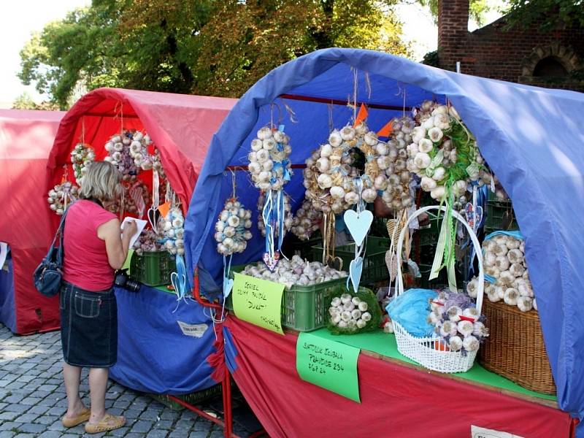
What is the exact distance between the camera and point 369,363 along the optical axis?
2.70 metres

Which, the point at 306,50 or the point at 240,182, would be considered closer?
the point at 240,182

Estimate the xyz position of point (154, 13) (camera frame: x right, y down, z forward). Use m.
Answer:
(-2.99, -4.46, 12.03)

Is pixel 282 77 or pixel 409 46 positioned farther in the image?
pixel 409 46

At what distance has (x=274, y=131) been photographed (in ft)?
10.7

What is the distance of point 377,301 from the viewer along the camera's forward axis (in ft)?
10.0

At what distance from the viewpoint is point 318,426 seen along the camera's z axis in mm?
3012

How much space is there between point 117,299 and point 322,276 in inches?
84.2

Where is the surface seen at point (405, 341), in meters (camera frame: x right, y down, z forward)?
(0.53, 0.57, 2.58)

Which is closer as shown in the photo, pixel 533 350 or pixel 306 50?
pixel 533 350

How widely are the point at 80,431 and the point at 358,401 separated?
2231 millimetres

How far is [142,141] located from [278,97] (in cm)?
138

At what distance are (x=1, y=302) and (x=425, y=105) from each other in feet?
18.3

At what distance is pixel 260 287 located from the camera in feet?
10.5

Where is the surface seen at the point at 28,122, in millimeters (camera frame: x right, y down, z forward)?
(-3056, -1123, 6438)

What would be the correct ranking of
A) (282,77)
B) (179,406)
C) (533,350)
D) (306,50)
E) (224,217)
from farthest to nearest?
(306,50)
(179,406)
(224,217)
(282,77)
(533,350)

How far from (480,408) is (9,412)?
11.8ft

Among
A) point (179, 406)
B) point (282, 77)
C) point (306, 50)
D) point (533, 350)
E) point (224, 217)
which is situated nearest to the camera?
point (533, 350)

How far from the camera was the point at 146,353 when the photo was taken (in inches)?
165

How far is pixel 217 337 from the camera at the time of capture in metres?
3.61

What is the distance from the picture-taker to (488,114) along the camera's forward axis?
2168 millimetres

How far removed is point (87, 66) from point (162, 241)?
14506 mm

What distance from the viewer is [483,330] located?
231 cm
